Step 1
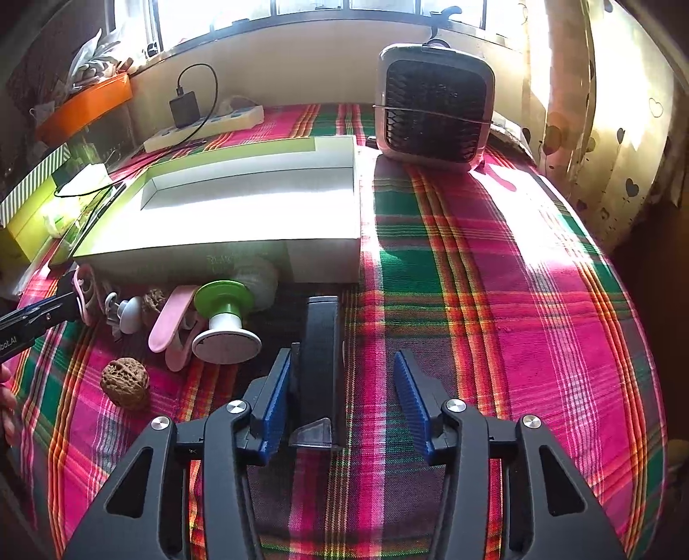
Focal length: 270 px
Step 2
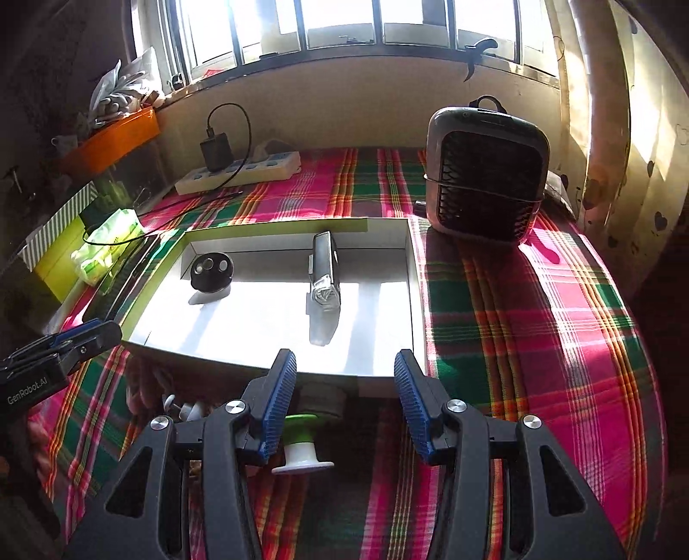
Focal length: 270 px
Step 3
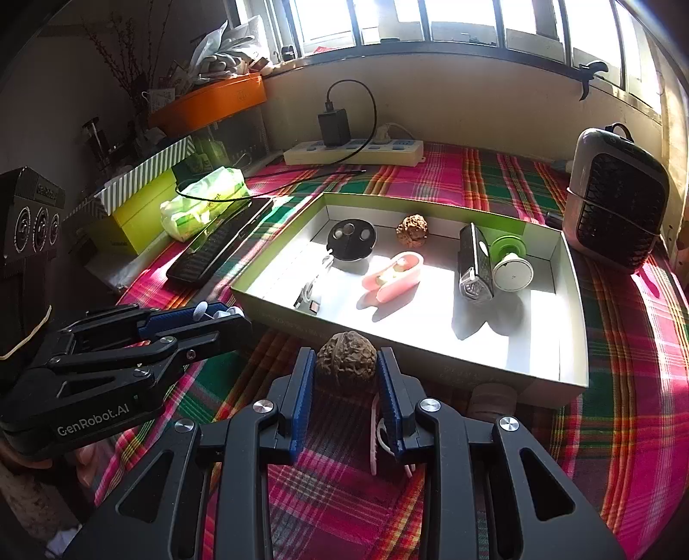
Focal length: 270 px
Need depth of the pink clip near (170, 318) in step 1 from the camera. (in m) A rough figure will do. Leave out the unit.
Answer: 0.12
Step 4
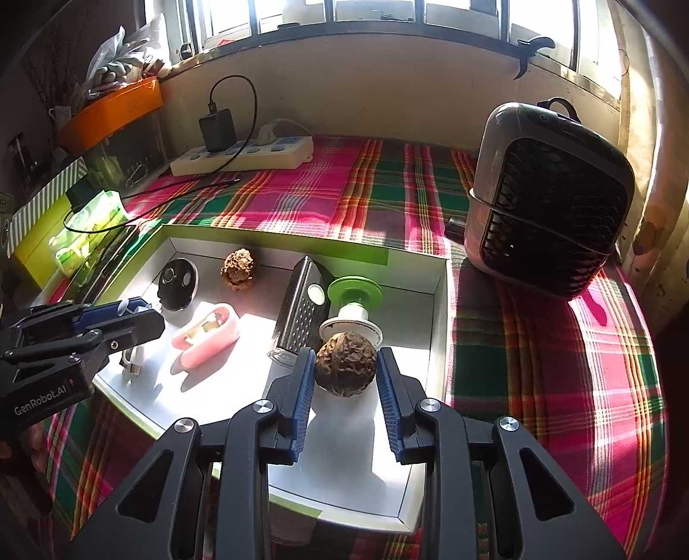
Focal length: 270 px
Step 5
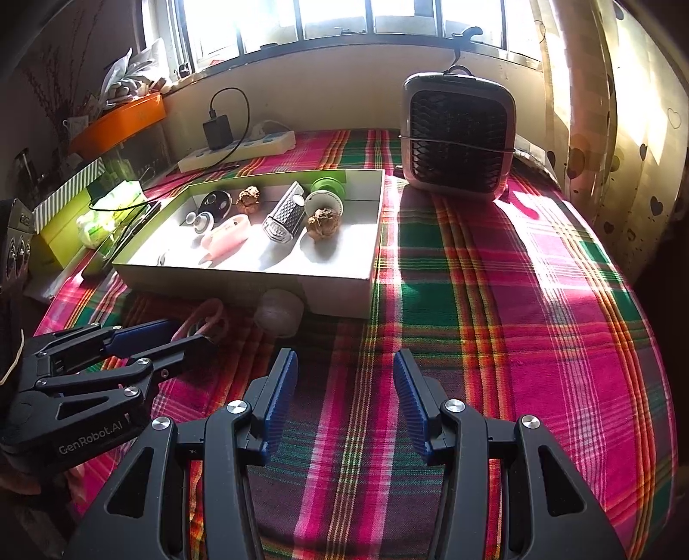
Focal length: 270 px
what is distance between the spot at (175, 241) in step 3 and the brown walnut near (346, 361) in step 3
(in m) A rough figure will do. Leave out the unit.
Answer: 0.37
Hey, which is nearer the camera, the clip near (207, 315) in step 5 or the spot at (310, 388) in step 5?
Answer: spot at (310, 388) in step 5
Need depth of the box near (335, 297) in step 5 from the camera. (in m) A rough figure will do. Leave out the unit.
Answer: 0.15
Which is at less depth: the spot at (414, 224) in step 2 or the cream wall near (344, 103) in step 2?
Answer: spot at (414, 224) in step 2
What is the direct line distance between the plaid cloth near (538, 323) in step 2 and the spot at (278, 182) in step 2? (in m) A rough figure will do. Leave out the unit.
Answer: 0.40
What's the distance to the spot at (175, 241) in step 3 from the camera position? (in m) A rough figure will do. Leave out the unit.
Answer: 0.35
